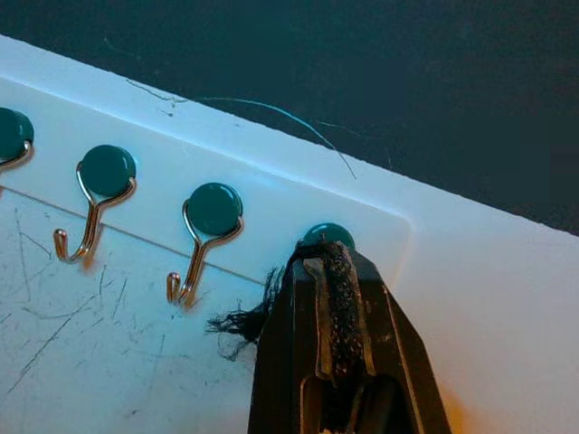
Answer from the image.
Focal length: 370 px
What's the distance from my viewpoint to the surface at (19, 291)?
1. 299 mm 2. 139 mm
2
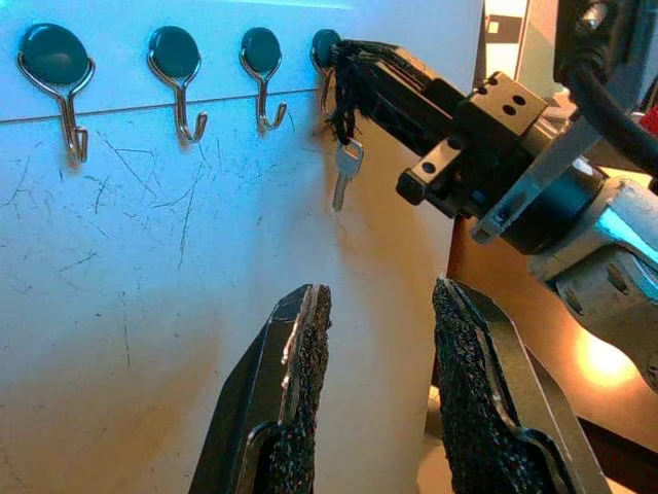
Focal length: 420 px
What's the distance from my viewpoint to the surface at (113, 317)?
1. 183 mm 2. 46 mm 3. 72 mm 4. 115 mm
1
